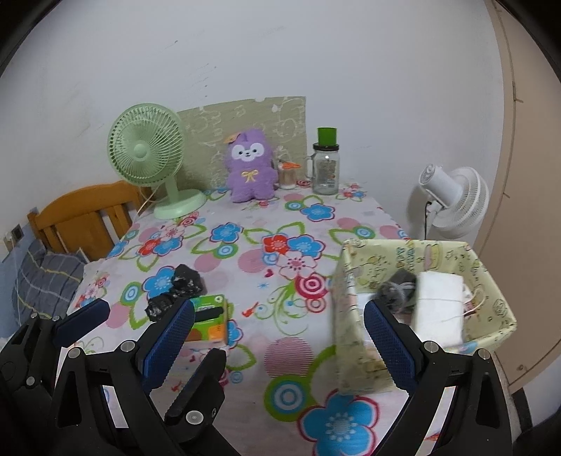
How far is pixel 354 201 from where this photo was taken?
0.563 m

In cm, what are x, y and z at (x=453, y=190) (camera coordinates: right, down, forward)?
(61.3, -17.7, 56.0)

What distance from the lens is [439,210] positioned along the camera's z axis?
2.097 feet

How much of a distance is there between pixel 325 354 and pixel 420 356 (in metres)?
0.196

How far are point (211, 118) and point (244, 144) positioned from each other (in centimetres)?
15.7

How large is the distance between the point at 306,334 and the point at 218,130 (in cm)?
63.1

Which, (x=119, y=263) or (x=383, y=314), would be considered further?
(x=119, y=263)

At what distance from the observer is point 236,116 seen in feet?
1.932

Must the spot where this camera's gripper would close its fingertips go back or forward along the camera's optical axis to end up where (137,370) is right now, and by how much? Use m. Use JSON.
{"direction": "back", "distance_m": 0.071}

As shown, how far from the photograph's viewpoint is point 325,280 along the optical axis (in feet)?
1.102

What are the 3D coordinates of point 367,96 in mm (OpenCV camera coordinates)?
(298, -480, 561)

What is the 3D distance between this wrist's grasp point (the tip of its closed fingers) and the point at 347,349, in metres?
0.094

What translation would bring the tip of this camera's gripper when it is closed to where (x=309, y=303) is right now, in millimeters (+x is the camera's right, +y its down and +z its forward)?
(43, 55, 173)

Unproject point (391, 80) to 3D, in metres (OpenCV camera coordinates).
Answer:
(0.390, -0.554, 0.518)

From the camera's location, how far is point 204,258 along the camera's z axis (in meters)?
0.402

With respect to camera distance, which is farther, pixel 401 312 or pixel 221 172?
pixel 221 172

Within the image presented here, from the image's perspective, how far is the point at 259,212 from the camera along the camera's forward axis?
0.544 metres

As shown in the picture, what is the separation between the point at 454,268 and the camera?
23.9cm

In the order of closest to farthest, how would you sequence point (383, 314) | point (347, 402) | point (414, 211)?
1. point (383, 314)
2. point (347, 402)
3. point (414, 211)

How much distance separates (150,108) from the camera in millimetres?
363

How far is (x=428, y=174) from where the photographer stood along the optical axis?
1.953 ft

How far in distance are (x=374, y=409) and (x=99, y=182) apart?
1.035 m

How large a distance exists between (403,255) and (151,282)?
1.370 feet

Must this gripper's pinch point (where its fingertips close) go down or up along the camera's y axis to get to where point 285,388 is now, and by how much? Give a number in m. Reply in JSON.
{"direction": "down", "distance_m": 0.128}

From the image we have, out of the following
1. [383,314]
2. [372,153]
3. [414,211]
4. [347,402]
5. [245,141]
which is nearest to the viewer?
[383,314]

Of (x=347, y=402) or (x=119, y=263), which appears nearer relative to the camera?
(x=347, y=402)

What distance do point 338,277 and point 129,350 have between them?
0.727 feet
